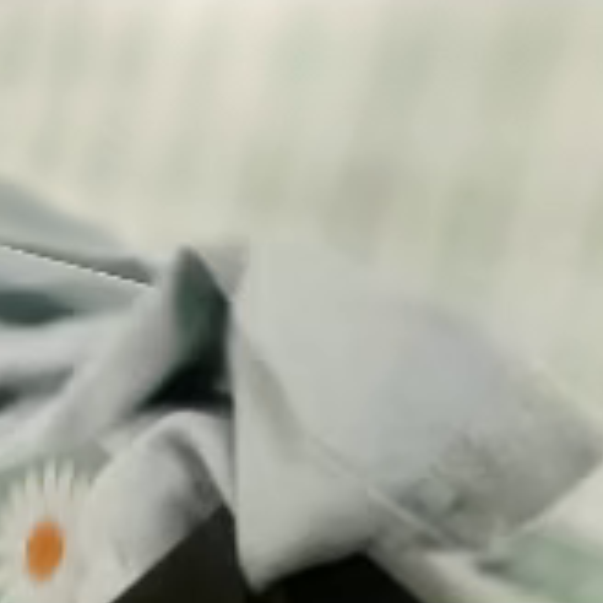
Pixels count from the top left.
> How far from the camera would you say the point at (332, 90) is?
533 mm.
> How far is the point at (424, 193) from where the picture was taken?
493 mm.
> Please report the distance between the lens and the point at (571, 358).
439 mm.
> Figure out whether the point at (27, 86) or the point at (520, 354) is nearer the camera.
The point at (520, 354).
